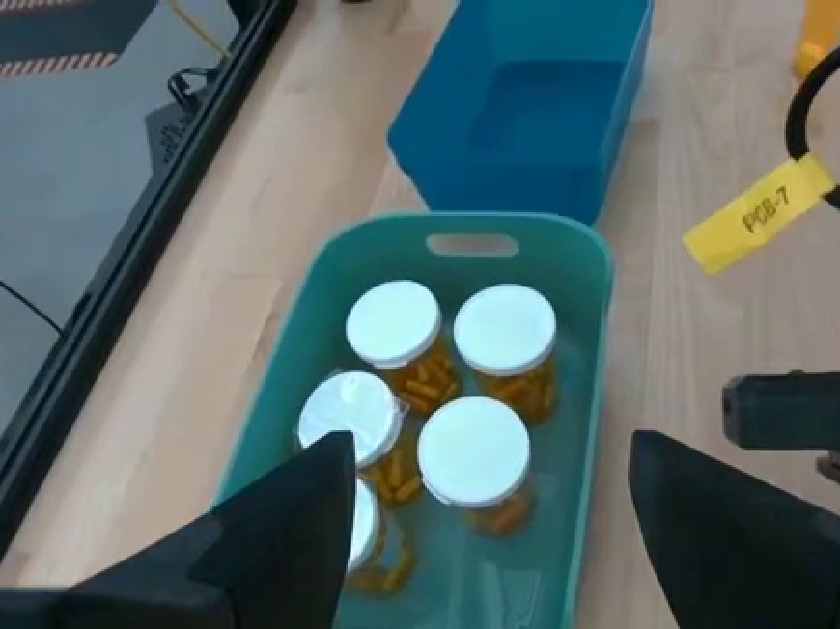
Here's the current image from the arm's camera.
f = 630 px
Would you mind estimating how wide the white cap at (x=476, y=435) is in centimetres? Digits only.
4.4

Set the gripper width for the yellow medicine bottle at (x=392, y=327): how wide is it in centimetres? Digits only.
3.8

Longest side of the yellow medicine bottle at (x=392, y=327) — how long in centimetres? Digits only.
6.7

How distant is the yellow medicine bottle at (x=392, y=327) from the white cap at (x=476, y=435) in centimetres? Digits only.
6.9

